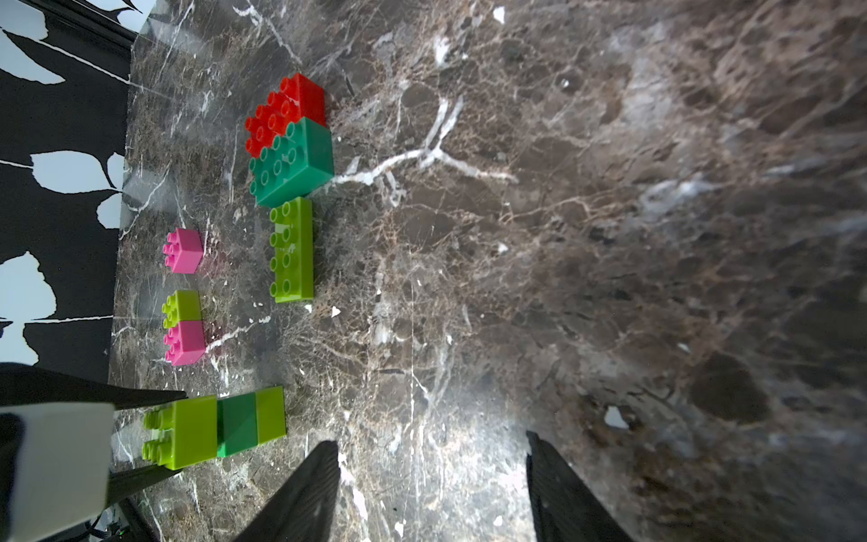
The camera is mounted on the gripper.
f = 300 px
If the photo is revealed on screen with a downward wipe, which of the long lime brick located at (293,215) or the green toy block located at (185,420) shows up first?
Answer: the long lime brick
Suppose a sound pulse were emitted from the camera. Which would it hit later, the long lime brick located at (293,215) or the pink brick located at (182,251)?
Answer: the pink brick
